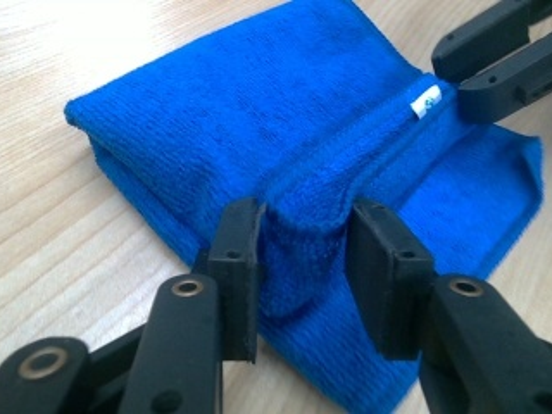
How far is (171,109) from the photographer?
0.393ft

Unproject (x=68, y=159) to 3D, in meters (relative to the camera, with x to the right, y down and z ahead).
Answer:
(-0.083, -0.019, 0.146)

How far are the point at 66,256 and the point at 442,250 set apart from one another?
0.131 meters

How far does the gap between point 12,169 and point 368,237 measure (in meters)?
0.135

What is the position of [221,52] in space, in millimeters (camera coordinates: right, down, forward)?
(-23, -66, 158)

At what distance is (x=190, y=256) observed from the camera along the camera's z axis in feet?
0.366

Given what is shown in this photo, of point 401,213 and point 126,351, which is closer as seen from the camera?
point 126,351

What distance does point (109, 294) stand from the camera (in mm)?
123

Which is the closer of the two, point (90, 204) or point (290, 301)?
point (290, 301)

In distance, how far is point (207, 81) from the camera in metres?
0.142

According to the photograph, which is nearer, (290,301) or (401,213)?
(290,301)

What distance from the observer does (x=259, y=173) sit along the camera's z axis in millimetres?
115

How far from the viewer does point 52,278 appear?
12.2 centimetres

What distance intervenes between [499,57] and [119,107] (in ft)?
0.526

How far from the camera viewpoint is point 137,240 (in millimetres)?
134

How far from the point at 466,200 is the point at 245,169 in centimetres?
9.7

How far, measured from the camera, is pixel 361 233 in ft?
0.286
